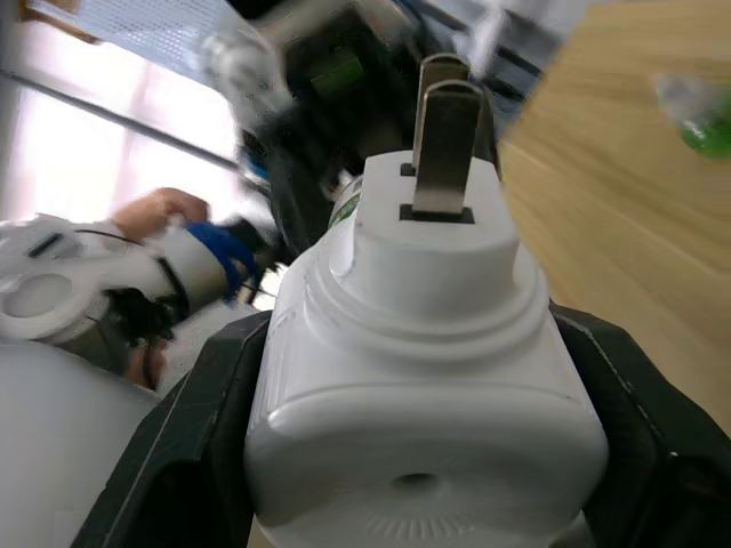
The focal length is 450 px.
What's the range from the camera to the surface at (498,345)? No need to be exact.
0.06 meters.
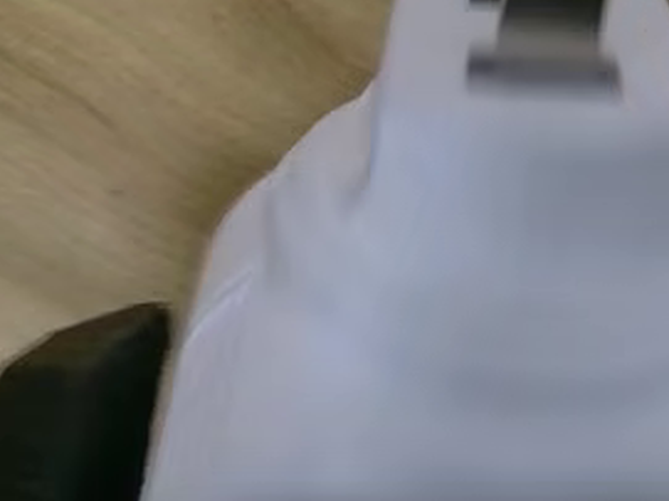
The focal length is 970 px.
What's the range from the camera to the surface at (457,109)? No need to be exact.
0.06 meters.
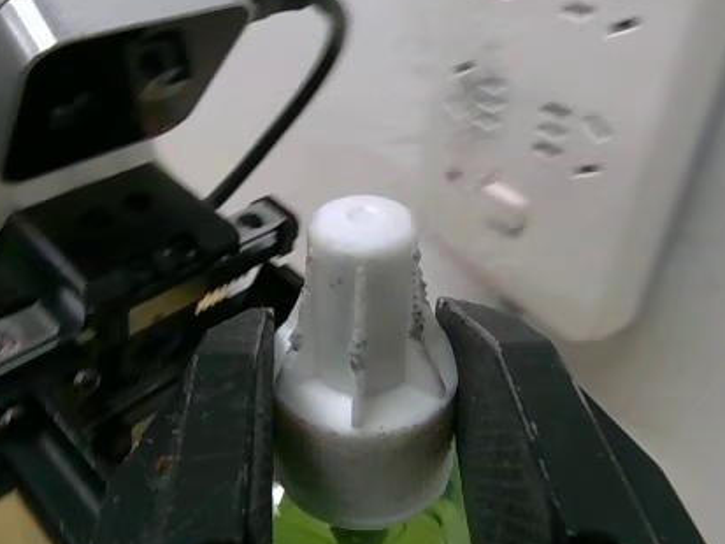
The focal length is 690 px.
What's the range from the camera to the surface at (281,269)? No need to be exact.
0.18 meters.
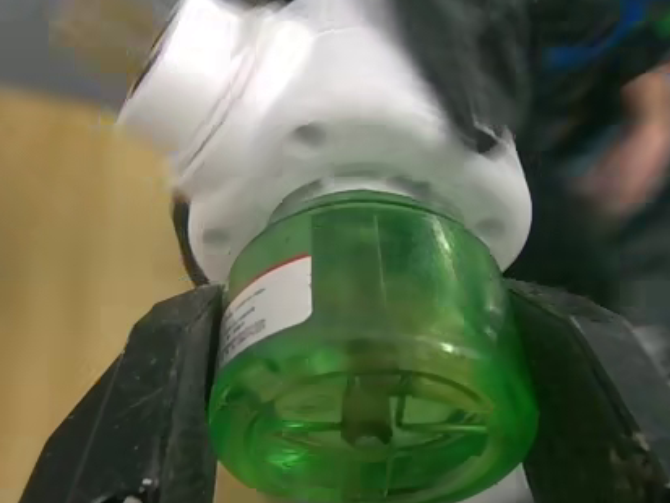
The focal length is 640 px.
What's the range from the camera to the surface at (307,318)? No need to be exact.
0.07 meters.
